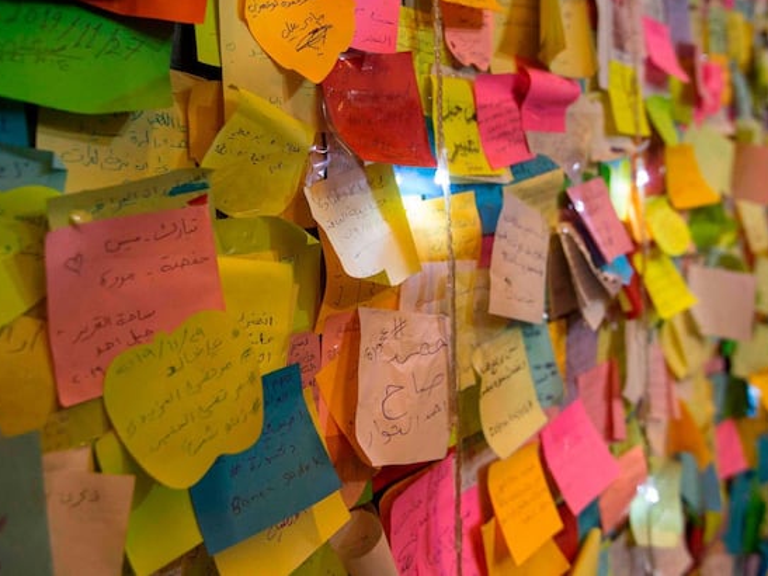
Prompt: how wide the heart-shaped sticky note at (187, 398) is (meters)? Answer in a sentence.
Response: The real width of the heart-shaped sticky note at (187, 398) is roughly 0.069 m.

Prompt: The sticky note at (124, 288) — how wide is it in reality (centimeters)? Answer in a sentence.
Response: A grasp on the sticky note at (124, 288) requires a jaw opening of about 8.1 cm.

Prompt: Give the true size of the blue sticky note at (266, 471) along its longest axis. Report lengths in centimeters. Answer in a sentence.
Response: Tip to tip, the blue sticky note at (266, 471) measures about 8.9 cm.

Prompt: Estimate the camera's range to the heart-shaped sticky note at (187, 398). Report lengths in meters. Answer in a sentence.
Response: Seen from the camera, the heart-shaped sticky note at (187, 398) lies at a depth of 0.287 m.

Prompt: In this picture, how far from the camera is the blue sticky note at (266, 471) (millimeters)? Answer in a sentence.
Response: Seen from the camera, the blue sticky note at (266, 471) lies at a depth of 313 mm.

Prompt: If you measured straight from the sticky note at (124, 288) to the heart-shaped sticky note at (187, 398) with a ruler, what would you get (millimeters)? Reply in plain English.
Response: Straight-line distance, the sticky note at (124, 288) to the heart-shaped sticky note at (187, 398): 53 mm.

